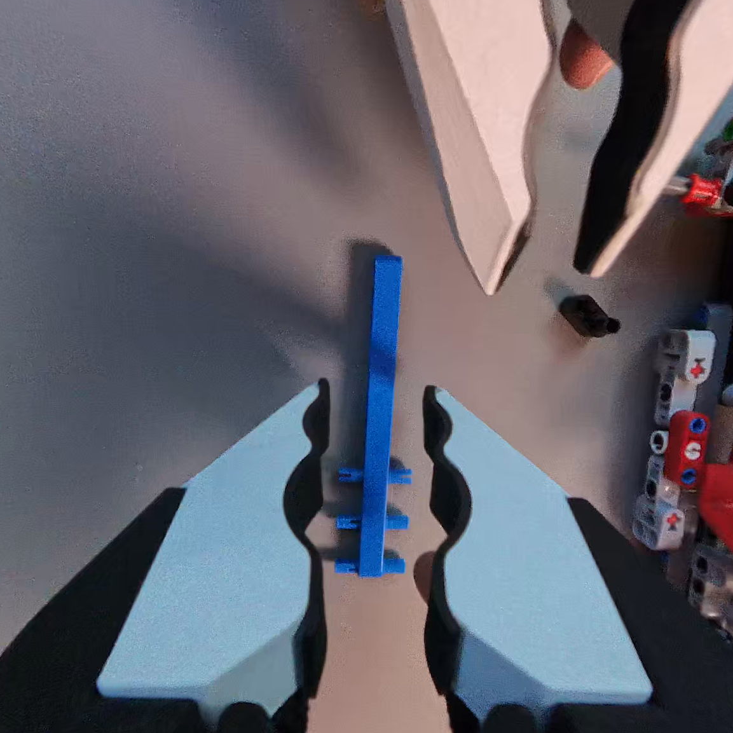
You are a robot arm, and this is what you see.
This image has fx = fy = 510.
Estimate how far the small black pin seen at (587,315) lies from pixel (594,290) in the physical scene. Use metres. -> The distance is about 0.011 m.
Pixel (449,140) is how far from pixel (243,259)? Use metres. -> 0.079 m
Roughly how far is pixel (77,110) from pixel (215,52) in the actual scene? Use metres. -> Looks like 0.040 m.
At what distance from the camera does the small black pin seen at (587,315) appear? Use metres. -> Around 0.158 m.
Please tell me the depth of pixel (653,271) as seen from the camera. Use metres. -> 0.164 m, roughly.
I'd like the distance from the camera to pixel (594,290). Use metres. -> The camera is 0.164 m from pixel (594,290).
